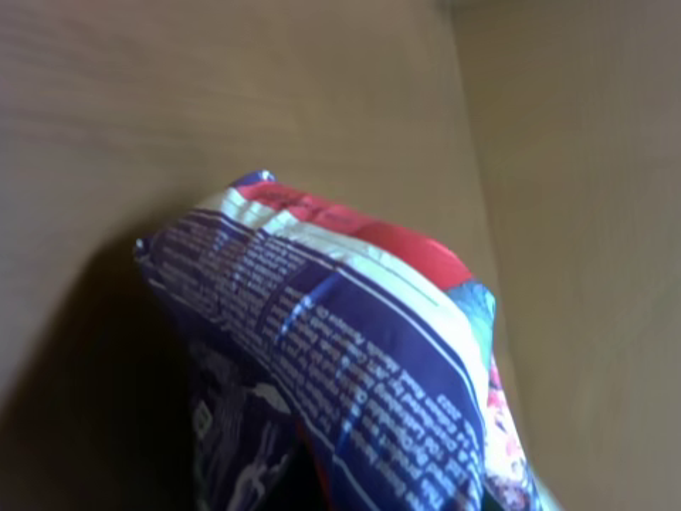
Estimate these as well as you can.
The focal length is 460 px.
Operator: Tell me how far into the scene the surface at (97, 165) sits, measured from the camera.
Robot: In this image, the depth of the surface at (97, 165) is roughly 0.142 m.
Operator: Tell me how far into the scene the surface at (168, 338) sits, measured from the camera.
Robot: In this image, the depth of the surface at (168, 338) is roughly 0.152 m.
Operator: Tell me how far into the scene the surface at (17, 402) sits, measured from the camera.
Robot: In this image, the depth of the surface at (17, 402) is roughly 0.116 m.
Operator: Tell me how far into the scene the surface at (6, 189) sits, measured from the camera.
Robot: In this image, the depth of the surface at (6, 189) is roughly 0.121 m.
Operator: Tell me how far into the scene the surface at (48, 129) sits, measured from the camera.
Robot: In this image, the depth of the surface at (48, 129) is roughly 0.132 m.
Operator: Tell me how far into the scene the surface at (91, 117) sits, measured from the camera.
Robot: In this image, the depth of the surface at (91, 117) is roughly 0.142 m.
